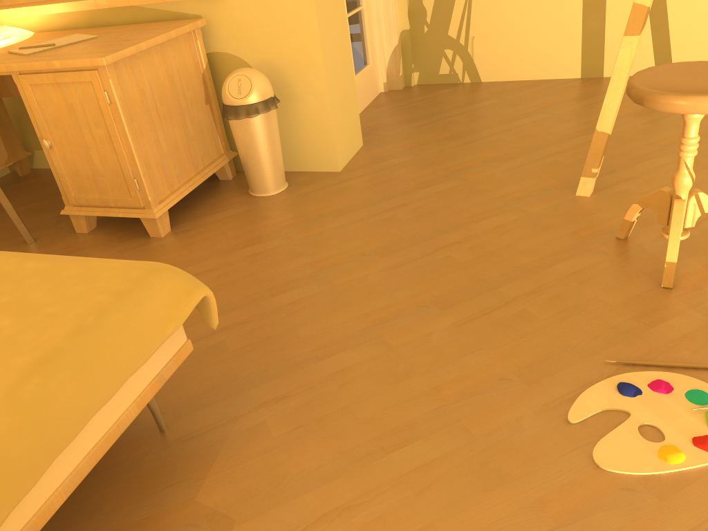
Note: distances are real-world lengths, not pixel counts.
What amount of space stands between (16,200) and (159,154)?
1103mm

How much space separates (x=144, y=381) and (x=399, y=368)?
0.64m

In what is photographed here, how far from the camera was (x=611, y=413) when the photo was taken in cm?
139

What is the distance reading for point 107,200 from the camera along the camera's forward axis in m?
2.47

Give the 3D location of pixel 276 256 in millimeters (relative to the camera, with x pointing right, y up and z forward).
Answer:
(-281, 34, 2232)

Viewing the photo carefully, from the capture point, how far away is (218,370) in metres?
1.71

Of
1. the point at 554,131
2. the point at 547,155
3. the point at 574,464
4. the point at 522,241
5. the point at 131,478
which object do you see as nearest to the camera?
the point at 574,464

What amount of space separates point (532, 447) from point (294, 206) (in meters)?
1.54

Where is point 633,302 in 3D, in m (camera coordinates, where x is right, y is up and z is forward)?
(0.79, -0.10, 1.73)

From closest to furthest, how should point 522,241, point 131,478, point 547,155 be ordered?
point 131,478 < point 522,241 < point 547,155

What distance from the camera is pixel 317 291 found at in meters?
1.99

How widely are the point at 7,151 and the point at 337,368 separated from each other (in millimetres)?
2588

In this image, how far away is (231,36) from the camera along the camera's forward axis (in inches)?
105

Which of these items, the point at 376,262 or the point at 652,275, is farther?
the point at 376,262

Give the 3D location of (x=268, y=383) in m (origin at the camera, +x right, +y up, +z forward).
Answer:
(-0.23, -0.31, 1.64)

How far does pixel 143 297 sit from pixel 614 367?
113 centimetres

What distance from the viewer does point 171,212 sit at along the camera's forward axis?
2.70m

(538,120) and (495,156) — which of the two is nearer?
(495,156)

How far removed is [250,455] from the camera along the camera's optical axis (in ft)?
4.67

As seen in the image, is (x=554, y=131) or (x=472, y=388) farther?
(x=554, y=131)

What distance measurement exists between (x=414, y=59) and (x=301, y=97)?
4.66ft

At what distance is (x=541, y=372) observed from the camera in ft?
5.04

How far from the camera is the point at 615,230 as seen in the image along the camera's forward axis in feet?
6.80
